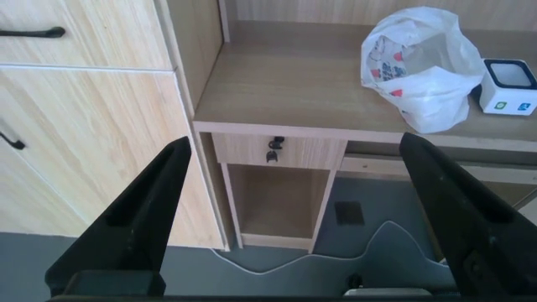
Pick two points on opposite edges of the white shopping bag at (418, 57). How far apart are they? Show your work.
True span ≈ 25.0 cm
Edges: (377, 23), (468, 100)
Span in the image = √((468 - 377)² + (100 - 23)²) = 119 px
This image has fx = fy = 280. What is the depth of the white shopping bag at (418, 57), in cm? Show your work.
Distance = focal length · true span / span in the image = 280 · 25.0 / 119 = 58.8 cm
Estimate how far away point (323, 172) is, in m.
0.728
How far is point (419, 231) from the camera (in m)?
1.016
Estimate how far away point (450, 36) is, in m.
0.579
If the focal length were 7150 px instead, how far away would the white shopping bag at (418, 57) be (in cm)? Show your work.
Distance = focal length · true span / span in the image = 7150 · 25.0 / 119 = 1502.1 cm
